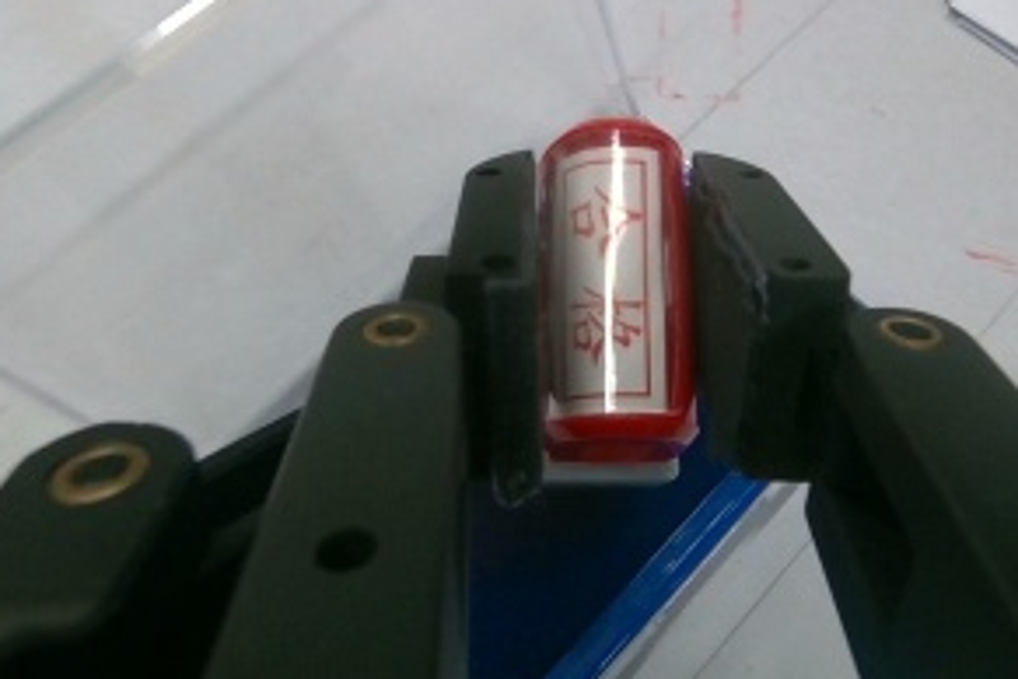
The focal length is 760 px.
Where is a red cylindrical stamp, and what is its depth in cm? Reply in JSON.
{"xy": [613, 211], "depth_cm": 10.7}
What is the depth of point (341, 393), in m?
0.070
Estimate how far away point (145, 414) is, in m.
0.189
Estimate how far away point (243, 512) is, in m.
0.074
